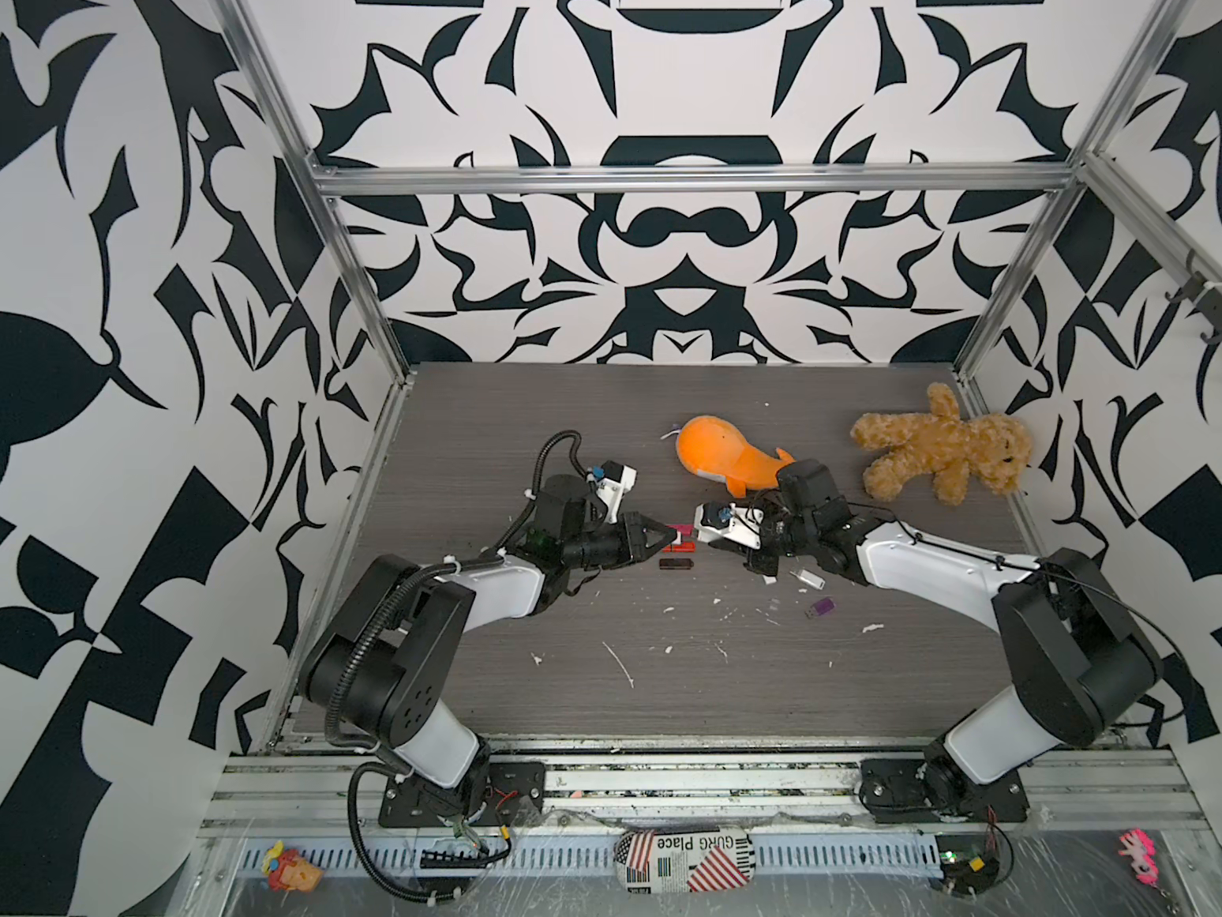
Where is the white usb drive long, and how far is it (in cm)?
(807, 577), 93.4 cm
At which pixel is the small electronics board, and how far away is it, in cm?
(964, 858), 72.5 cm
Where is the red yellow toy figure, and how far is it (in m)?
(285, 868), 0.678 m
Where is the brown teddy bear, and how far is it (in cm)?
(991, 451), 100.0 cm
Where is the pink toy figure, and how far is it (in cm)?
(1141, 851), 71.2 cm
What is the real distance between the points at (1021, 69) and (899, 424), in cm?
53.7
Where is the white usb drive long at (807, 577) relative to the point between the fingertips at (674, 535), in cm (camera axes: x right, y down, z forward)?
20.9, 7.6, 6.1
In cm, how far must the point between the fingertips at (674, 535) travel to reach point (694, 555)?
10.9
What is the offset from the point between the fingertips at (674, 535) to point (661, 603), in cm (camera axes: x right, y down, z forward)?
-1.8, 11.2, 4.7
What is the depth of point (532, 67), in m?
0.827
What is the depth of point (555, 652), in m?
0.870
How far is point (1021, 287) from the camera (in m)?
1.090
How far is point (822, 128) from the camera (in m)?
0.899
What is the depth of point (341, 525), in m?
1.054
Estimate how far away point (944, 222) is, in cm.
102.4
